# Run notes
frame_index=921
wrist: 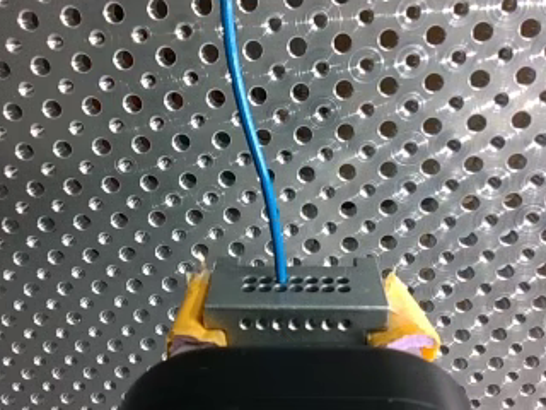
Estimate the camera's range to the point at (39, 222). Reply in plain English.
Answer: 28 centimetres.
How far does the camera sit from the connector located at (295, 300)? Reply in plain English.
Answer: It's about 12 centimetres away.
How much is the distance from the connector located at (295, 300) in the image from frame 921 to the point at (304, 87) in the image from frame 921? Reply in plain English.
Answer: 15 centimetres or so.
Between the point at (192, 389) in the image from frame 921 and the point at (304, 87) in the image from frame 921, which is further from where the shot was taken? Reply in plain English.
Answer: The point at (304, 87) in the image from frame 921, I'd say.
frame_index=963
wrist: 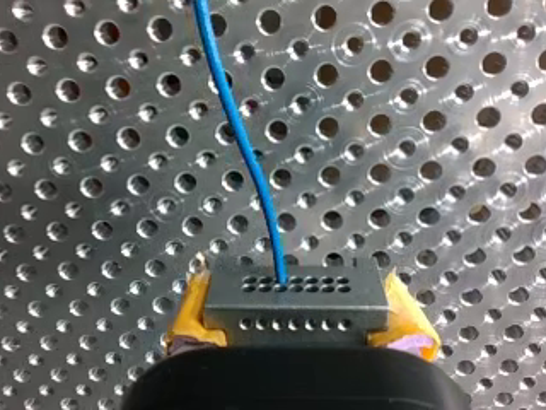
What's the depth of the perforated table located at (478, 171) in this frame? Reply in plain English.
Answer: Close to 21 centimetres.
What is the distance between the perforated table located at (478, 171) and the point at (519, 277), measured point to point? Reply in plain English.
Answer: 5 centimetres or so.
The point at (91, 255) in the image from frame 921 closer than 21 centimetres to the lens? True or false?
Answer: False.
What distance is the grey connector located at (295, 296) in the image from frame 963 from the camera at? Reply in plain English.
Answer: Estimated at 12 centimetres.
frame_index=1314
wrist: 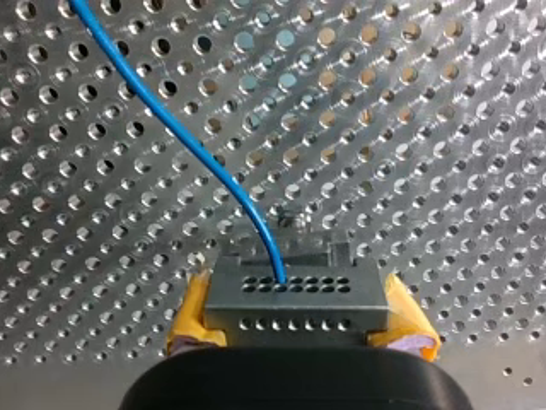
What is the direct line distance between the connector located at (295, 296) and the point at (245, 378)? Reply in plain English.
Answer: Around 4 centimetres, point to point.
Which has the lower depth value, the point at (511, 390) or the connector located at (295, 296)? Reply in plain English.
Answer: Going with the connector located at (295, 296).
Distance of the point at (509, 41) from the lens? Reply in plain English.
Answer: 25 centimetres from the camera.
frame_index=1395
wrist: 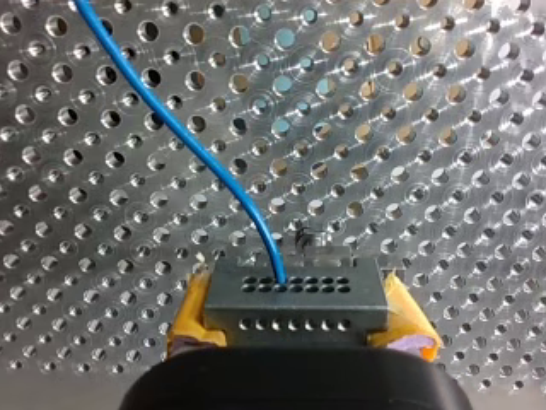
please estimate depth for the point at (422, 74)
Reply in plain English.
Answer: 24 centimetres.
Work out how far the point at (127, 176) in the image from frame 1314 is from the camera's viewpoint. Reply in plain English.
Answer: I'd say 28 centimetres.
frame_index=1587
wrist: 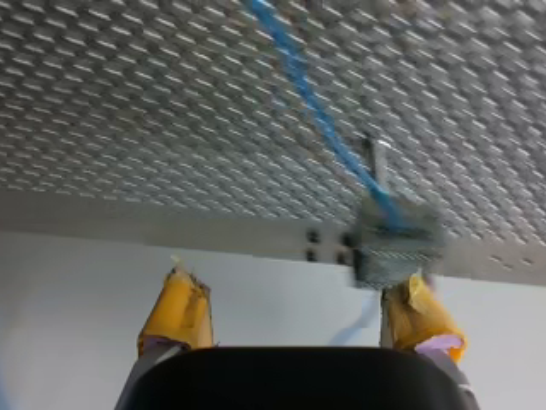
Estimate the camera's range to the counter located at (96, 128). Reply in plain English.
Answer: 39 centimetres from the camera.
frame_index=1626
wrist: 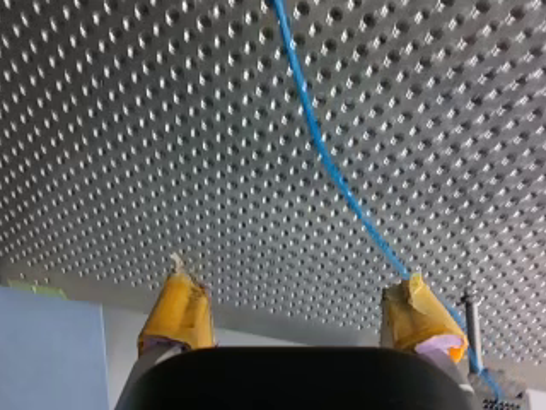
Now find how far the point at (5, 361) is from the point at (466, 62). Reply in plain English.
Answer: Looks like 82 centimetres.
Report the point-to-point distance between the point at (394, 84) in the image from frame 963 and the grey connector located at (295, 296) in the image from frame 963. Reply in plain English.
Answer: About 11 centimetres apart.
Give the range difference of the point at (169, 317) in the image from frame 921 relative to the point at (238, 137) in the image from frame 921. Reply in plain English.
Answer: Depth difference is 5 centimetres.
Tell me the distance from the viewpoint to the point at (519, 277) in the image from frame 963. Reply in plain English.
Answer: I'd say 22 centimetres.
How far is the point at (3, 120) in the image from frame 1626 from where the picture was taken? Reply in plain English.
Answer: The depth is 43 centimetres.
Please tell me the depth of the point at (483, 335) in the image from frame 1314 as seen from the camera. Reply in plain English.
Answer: I'd estimate 33 centimetres.
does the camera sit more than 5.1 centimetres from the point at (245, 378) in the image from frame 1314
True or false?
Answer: True.
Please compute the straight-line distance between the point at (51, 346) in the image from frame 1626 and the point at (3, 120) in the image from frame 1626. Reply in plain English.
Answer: About 49 centimetres apart.
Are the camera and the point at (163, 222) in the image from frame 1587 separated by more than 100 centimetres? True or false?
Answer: False.
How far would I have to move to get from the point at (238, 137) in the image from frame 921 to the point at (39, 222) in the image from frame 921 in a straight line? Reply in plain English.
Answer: Roughly 12 centimetres in a straight line.
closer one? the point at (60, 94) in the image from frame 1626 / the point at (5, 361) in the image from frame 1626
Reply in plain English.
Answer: The point at (60, 94) in the image from frame 1626, I think.
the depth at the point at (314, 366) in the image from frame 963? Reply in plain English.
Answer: Close to 8 centimetres.
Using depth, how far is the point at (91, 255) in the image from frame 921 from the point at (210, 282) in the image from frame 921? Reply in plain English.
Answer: My estimate is 18 centimetres.
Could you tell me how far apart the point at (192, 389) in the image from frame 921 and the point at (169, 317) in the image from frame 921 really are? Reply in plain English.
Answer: It's about 23 centimetres.
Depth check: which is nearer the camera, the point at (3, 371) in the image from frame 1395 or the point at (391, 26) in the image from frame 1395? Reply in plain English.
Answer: The point at (391, 26) in the image from frame 1395 is nearer the lens.
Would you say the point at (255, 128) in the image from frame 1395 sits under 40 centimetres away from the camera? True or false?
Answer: True.
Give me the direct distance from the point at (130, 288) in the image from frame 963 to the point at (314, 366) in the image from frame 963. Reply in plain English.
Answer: Around 17 centimetres, point to point.
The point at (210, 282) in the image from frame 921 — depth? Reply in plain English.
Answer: Depth: 12 centimetres.
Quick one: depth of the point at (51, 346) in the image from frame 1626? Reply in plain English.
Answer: The camera is 80 centimetres from the point at (51, 346) in the image from frame 1626.
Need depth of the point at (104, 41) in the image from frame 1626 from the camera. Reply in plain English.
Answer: About 35 centimetres from the camera.
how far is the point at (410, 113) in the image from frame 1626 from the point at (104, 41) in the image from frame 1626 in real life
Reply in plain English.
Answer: Straight line: 21 centimetres.
